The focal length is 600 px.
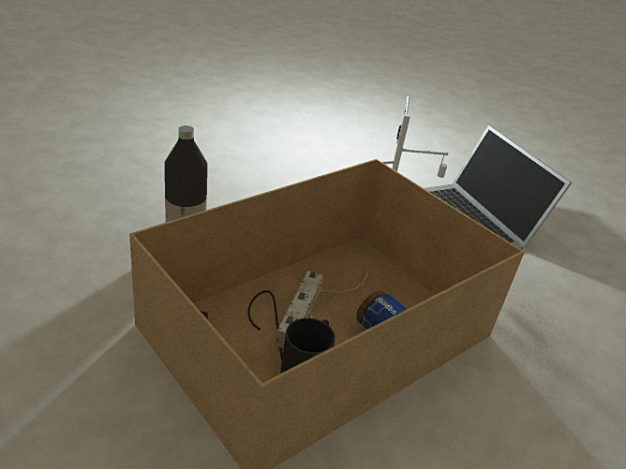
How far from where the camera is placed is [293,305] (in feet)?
3.917

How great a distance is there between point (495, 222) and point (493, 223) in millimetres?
10

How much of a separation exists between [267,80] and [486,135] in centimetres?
93.3

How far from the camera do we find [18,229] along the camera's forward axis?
135.6 cm

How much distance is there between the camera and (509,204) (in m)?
1.592

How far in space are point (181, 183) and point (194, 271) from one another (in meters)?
0.180

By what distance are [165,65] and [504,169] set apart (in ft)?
4.385

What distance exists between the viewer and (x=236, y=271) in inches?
49.76

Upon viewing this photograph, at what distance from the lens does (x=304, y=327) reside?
1.098 meters

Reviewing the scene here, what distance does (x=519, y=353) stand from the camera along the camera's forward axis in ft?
4.061

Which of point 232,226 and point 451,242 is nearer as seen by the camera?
point 232,226

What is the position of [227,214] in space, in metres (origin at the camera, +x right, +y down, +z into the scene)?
(-0.165, -0.038, 1.159)

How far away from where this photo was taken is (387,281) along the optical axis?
4.492 ft

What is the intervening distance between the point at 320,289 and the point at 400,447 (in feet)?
1.303

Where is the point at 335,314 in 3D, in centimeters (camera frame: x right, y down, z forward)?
(4.7, 16.6, 125.8)

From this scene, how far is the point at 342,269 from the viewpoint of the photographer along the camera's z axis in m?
1.385

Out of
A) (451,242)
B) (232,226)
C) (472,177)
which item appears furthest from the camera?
(472,177)

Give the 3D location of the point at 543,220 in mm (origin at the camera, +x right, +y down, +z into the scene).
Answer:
(563, -34, 1506)

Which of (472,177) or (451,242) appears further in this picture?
(472,177)

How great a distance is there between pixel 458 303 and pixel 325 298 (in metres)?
0.318

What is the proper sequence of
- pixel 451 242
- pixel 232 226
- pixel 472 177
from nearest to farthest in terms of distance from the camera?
1. pixel 232 226
2. pixel 451 242
3. pixel 472 177

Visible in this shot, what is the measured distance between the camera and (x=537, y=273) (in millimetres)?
1471
